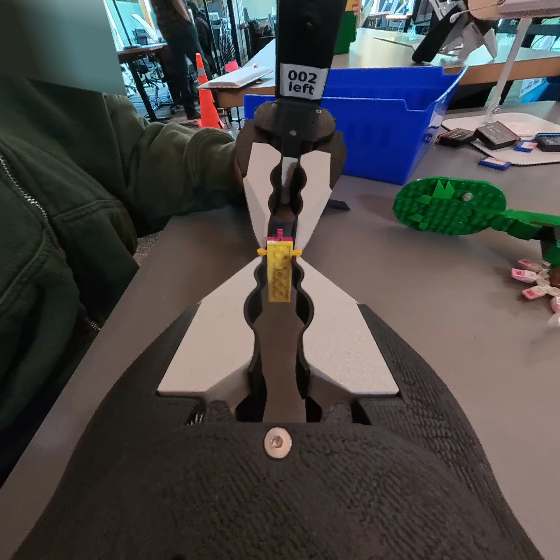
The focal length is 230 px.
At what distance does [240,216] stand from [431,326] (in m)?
0.26

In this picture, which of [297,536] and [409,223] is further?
[409,223]

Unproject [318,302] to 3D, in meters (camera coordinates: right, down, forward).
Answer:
(0.016, 0.009, 0.096)

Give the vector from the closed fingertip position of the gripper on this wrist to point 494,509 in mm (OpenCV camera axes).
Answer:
(41, 57, -109)

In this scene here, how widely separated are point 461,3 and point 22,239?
0.84 metres

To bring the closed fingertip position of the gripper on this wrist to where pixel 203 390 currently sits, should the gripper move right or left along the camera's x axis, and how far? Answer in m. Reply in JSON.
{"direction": "left", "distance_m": 0.021}

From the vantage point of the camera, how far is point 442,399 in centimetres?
6.2

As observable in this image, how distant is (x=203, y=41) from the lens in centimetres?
383.4

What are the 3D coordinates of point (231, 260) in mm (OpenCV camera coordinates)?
(-55, -22, 269)

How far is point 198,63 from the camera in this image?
8.010 feet

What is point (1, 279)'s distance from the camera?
0.501 ft

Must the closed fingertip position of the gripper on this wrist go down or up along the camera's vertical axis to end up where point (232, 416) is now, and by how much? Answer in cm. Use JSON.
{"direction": "down", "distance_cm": 4.7}

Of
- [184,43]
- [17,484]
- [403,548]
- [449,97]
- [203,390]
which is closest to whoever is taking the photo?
[403,548]

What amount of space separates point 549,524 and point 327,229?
0.865ft

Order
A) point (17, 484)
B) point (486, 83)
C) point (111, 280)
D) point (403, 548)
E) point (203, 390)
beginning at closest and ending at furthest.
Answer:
point (403, 548), point (203, 390), point (17, 484), point (111, 280), point (486, 83)

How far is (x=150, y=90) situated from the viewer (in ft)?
14.09

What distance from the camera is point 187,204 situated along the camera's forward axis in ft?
1.11

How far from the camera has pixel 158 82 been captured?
13.985ft

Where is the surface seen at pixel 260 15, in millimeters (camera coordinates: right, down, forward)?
(-369, -5041, 4474)

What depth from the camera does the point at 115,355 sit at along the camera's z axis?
7.92 inches

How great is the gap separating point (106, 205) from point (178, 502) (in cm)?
28.3

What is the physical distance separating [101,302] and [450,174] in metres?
0.49

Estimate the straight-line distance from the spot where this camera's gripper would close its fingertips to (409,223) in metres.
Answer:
0.20

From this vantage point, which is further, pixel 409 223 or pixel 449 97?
pixel 449 97

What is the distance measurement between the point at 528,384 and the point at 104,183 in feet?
1.47

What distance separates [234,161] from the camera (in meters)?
0.30

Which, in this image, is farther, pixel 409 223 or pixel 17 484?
pixel 409 223
